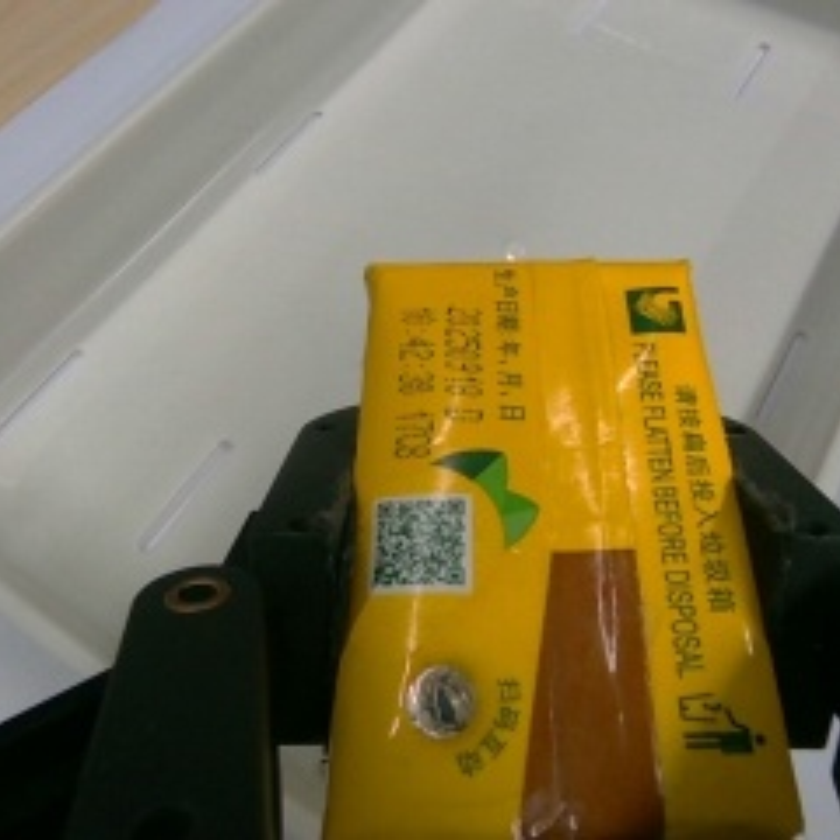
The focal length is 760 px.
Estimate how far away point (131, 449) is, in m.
0.21
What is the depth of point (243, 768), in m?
0.05
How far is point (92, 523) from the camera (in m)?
0.20
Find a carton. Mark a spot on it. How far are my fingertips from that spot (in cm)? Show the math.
Where the fingertips would meet: at (520, 470), depth ≈ 11.4 cm
Carton: at (554, 561), depth ≈ 7.5 cm
Forward = object depth - fingertip depth = 7.5 - 11.4 = -3.9 cm
Right of the fingertips ≈ 0.0 cm
Down from the fingertips ≈ 0.6 cm
Total distance = sqrt(forward^2 + right^2 + down^2) = sqrt((-3.9)^2 + 0.0^2 + 0.6^2) = 3.9 cm
